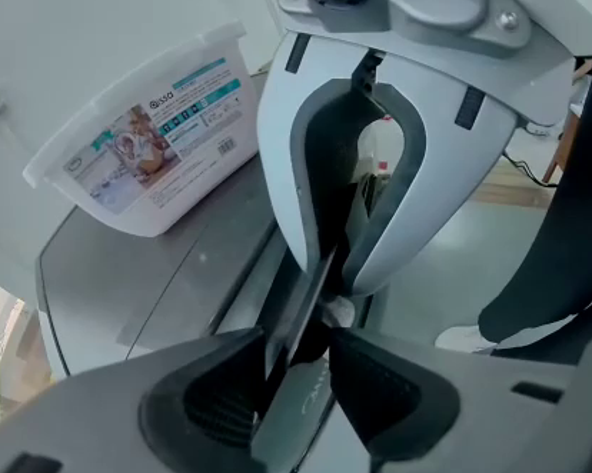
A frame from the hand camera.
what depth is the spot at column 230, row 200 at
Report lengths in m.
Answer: 0.149
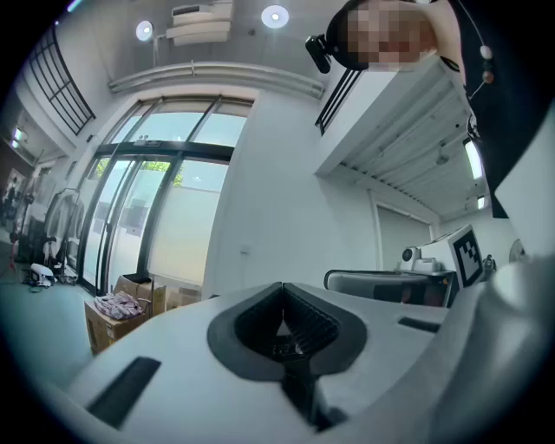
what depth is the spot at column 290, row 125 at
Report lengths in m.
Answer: 1.939
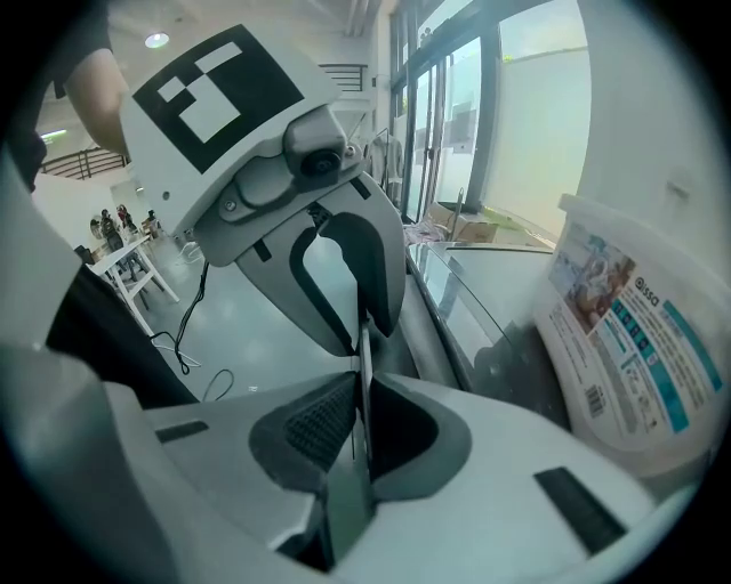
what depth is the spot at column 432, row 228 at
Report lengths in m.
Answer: 1.120
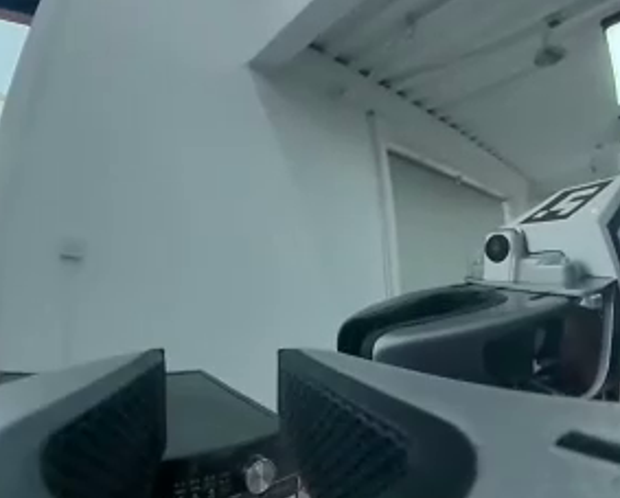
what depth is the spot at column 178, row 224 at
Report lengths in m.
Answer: 1.335
